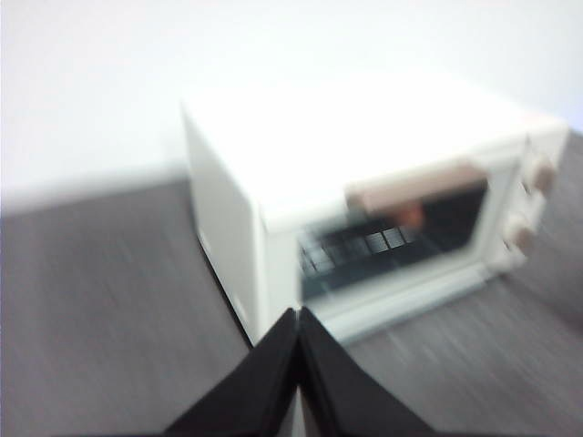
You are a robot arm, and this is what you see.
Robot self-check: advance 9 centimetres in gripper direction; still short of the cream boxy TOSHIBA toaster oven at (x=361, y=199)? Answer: yes
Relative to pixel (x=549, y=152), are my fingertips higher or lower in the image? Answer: lower
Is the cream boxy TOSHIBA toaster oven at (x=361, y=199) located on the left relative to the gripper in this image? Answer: no
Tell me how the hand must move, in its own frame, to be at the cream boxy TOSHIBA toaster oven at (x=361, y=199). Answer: right: 4.9 centimetres, then down: 3.1 centimetres, then forward: 21.1 centimetres
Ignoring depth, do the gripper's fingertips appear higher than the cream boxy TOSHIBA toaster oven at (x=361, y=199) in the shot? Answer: no
